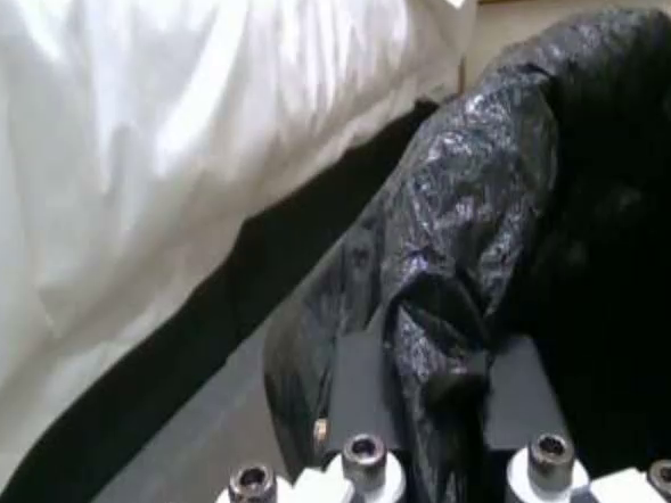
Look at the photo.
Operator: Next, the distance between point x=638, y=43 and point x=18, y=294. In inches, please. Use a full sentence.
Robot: Measured in 3D, the distance from point x=638, y=43 to point x=18, y=294 is 12 inches.
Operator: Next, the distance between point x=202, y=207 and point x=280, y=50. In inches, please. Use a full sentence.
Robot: Measured in 3D, the distance from point x=202, y=207 to point x=280, y=50 is 7 inches.
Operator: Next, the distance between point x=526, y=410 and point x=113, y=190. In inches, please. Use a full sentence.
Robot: Measured in 3D, the distance from point x=526, y=410 to point x=113, y=190 is 13 inches.
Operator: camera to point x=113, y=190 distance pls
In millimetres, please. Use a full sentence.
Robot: The depth of point x=113, y=190 is 378 millimetres.
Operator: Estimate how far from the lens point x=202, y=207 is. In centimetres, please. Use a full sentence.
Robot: In this image, the depth of point x=202, y=207 is roughly 46 centimetres.
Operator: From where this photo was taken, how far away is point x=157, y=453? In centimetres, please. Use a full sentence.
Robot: The distance from the camera to point x=157, y=453 is 49 centimetres.
